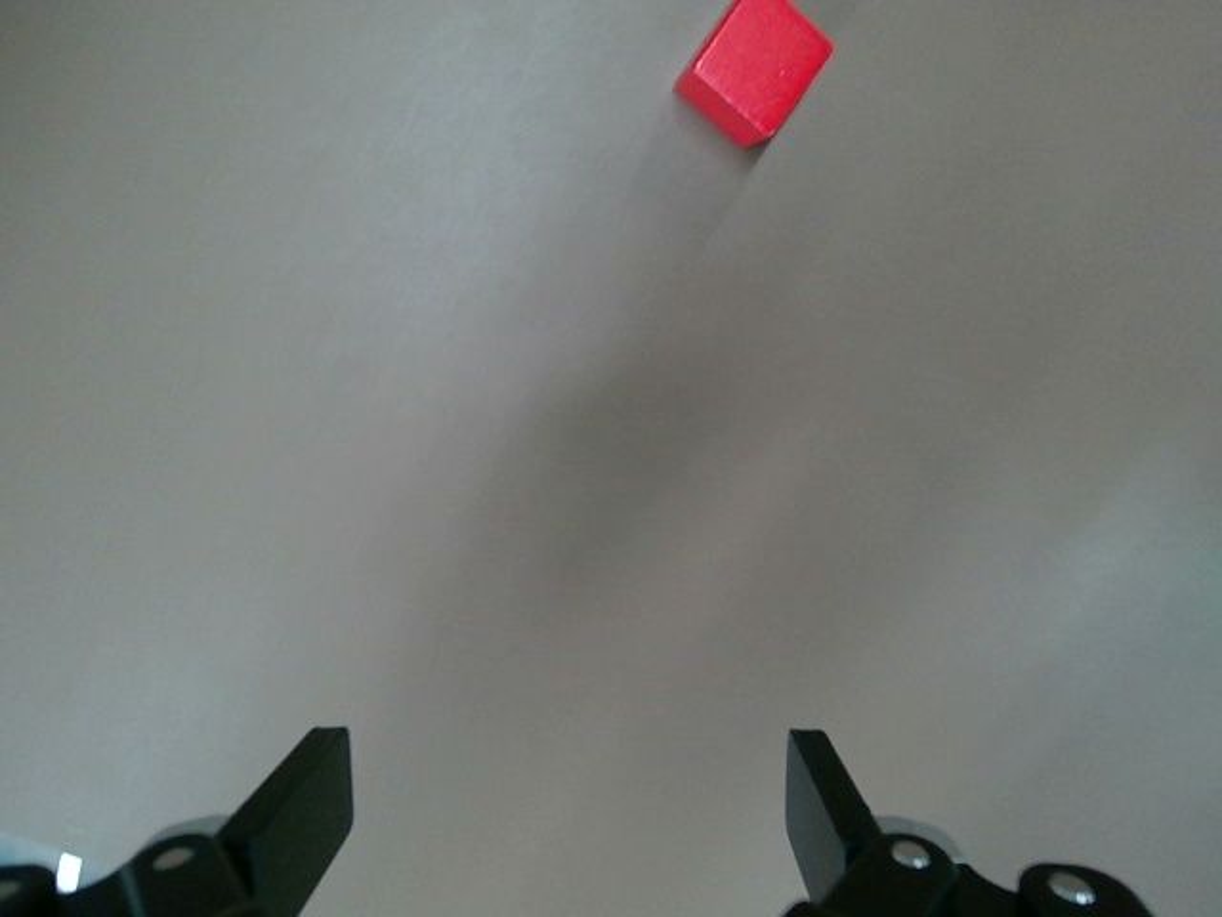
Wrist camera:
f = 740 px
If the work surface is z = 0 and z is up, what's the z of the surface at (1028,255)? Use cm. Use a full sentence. Measured up from the work surface, the surface at (1028,255) is at 0.0 cm.
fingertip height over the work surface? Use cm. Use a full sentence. To bring its tips level with the work surface, the hand must descend 26.2 cm.
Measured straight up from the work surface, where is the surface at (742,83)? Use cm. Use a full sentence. The surface at (742,83) is 4.6 cm above the work surface.
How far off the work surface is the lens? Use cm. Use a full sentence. The lens's height over the work surface is 40.3 cm.
